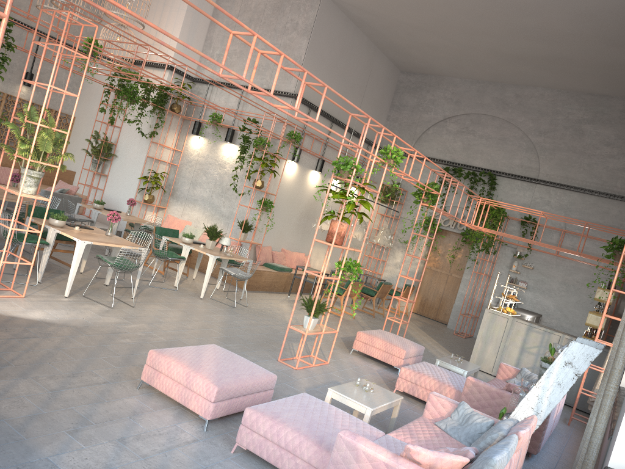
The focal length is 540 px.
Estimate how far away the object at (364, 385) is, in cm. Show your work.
Endpoints: (355, 383), (374, 389)
Real span ≈ 21.1 cm
Apparent span = √((374 − 355)² + (389 − 383)²) = 20 px
Depth = focal length × real span / apparent span = 540 × 21.1 / 20 = 569.7 cm
